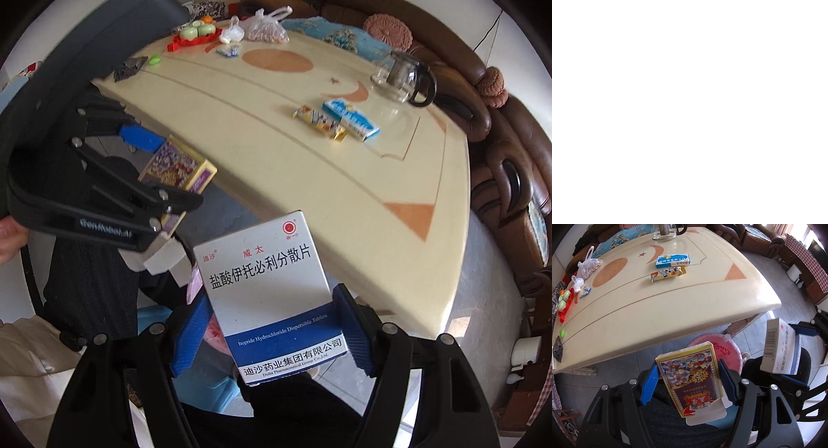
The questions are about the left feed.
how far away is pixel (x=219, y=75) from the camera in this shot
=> 39 cm
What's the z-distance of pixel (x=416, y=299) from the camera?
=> 25 cm
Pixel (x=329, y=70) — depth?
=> 46 cm
